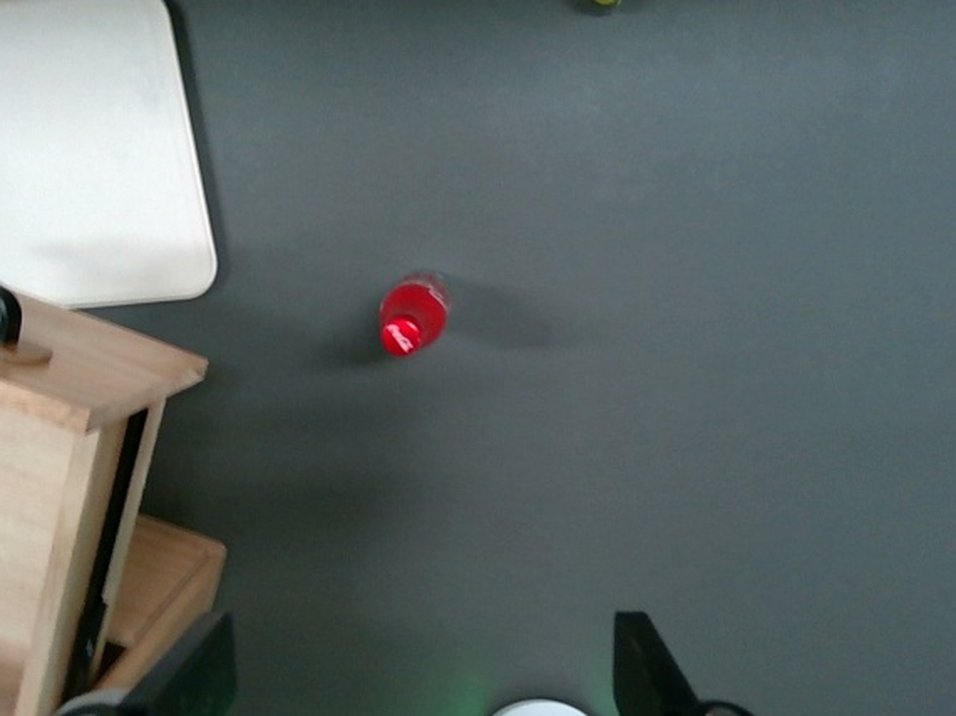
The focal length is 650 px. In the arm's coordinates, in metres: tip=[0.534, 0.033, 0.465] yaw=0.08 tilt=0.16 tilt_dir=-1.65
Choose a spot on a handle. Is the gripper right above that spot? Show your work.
Handle: at (5, 305)
Spot straight below the gripper: (461, 316)
Offset right in the image ≈ -0.254 m
Offset up in the image ≈ 0.051 m
Image right, in the arm's axes = (cos(yaw), sin(yaw)) = (cos(0.08), sin(0.08)) = (0.997, 0.080)
Image up, in the arm's axes = (-sin(yaw), cos(yaw)) = (-0.080, 0.997)
Move = offset right × image right + offset up × image up = -0.254 × (0.997, 0.080) + 0.051 × (-0.080, 0.997) = (-0.257, 0.031) m
New position = tip + move = (0.534, 0.033) + (-0.257, 0.031) = (0.277, 0.064) m
Length of the move = √((-0.257)² + 0.031²) = 0.259 m
Lined up (within 0.02 m)? 0.259 ≥ 0.02, so no
